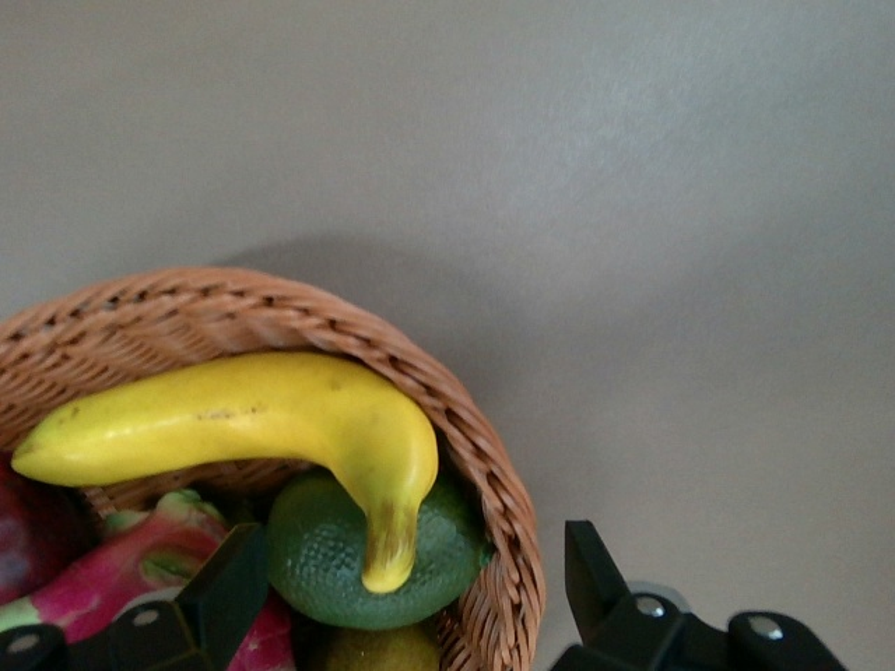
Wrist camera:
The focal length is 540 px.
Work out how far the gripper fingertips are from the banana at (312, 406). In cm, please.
5.3 cm.

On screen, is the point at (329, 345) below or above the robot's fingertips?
Above.

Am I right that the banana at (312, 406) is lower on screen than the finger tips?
No.

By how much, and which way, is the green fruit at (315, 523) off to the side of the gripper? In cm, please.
3.6 cm left.

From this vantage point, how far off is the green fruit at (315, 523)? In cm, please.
18.8 cm.

